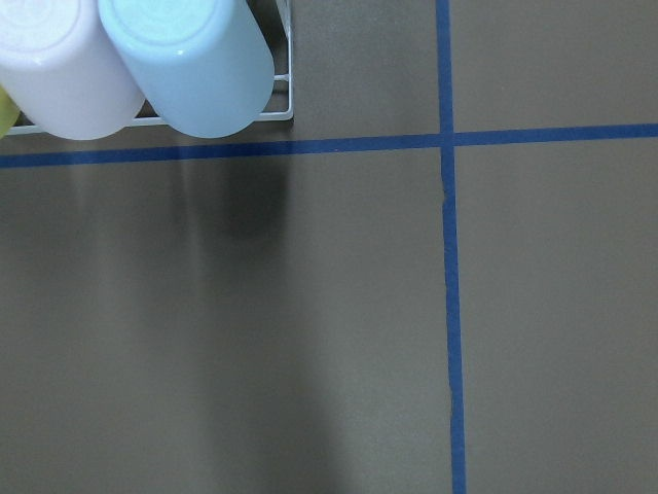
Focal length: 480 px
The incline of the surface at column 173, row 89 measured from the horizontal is 79°.
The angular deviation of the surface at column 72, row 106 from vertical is 11°.
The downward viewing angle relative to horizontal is 88°.
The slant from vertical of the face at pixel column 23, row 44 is 81°.
